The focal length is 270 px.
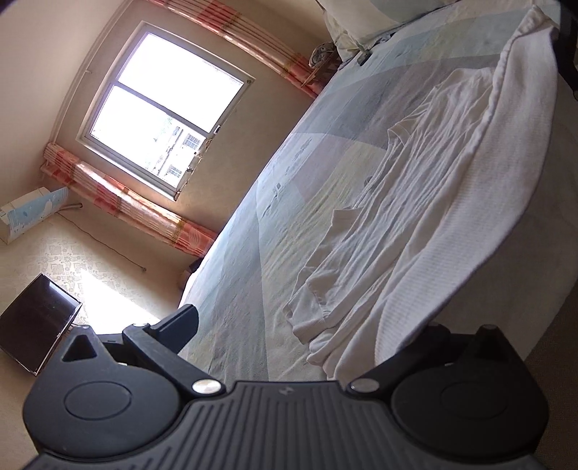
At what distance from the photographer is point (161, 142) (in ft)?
7.702

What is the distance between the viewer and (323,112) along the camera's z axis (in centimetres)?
95.8

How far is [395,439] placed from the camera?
4.0cm

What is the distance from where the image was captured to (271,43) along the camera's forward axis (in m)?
1.858

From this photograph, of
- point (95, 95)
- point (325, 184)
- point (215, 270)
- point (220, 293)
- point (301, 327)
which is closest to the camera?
point (301, 327)

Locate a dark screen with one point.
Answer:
[36,325]

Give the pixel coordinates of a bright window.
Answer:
(163, 109)

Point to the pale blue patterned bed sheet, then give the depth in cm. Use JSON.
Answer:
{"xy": [289, 217], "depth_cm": 61.8}

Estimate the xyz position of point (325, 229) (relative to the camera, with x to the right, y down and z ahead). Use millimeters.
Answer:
(67, -25, 452)

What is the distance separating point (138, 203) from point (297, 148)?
6.434ft

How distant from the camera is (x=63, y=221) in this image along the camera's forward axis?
6.697 feet

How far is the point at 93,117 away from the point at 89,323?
6.774ft

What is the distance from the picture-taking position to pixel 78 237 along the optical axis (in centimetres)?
206.1

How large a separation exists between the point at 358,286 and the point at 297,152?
30.16 inches

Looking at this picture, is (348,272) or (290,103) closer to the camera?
(348,272)

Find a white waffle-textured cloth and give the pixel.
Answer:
(488, 181)

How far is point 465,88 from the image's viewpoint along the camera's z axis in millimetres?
249

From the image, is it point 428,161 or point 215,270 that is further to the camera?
point 215,270

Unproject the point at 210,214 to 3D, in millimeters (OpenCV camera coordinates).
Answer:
(-750, -293, 2603)

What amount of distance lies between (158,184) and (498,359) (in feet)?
9.379

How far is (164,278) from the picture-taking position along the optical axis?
2.537 m
